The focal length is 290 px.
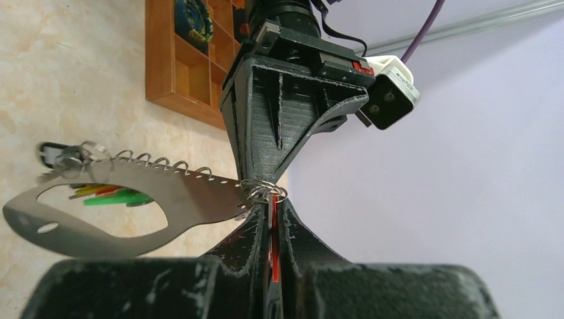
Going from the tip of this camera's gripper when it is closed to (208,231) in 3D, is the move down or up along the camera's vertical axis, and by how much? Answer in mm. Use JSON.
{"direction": "down", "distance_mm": 100}

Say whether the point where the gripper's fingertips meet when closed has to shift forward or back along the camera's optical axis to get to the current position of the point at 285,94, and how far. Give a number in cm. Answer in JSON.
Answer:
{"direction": "forward", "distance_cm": 4.3}

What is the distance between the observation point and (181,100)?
1.365 feet

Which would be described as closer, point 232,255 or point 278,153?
point 232,255

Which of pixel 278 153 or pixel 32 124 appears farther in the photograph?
pixel 32 124

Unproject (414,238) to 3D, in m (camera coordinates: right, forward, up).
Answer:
(0.334, 0.724, -0.194)

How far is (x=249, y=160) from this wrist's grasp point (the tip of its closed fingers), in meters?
0.029

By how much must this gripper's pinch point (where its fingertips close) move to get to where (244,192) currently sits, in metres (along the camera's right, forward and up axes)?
(-0.016, 0.000, 0.004)

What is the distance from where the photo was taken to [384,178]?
796 millimetres

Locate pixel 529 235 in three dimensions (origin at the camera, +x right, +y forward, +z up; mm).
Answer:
(560, 644, -168)

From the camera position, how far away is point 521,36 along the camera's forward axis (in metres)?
0.774

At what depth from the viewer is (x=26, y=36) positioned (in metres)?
0.275

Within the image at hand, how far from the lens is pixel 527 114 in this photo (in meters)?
0.717

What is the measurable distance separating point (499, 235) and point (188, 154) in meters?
0.713

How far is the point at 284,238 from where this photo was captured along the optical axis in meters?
0.089

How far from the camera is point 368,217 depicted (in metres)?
0.778

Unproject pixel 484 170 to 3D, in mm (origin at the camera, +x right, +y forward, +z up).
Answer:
(510, 717, -23)

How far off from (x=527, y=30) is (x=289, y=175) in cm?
76.6

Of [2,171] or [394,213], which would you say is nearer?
[2,171]

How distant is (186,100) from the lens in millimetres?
417

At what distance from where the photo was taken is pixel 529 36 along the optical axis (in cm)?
76.5

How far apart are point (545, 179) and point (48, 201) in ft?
3.043

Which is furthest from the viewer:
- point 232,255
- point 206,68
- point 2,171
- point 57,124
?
point 206,68

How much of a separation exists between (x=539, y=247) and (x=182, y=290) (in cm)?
85.4

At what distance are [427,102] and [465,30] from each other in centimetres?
24.1

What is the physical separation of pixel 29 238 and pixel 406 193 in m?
0.755

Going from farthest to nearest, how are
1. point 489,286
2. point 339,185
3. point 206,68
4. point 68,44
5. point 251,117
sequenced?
point 339,185
point 489,286
point 206,68
point 68,44
point 251,117
